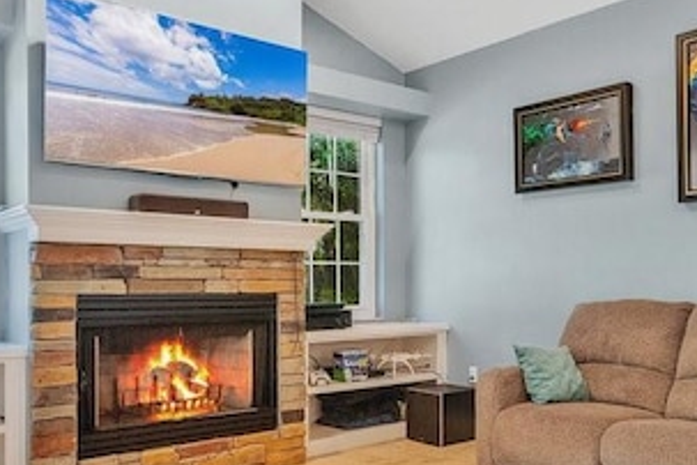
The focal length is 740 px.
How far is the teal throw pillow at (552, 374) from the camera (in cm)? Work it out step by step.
Edge pixels: (521, 377), (584, 377)
Real size ~ 33.0 cm
Size in pixels = 584 - 521 = 63 px
Depth = focal length * real size / size in pixels = 740 * 33.0 / 63 = 387.6 cm
